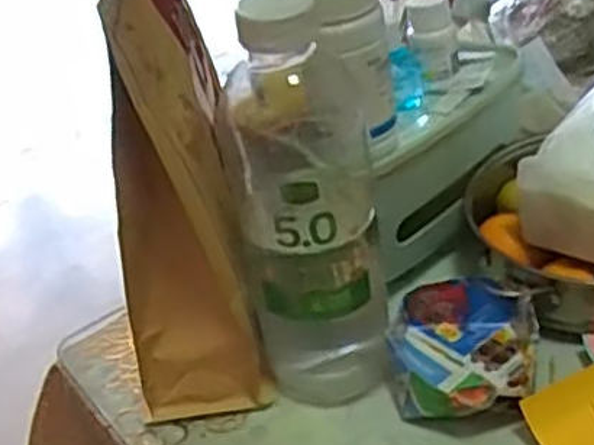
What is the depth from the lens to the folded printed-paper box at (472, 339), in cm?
56.1
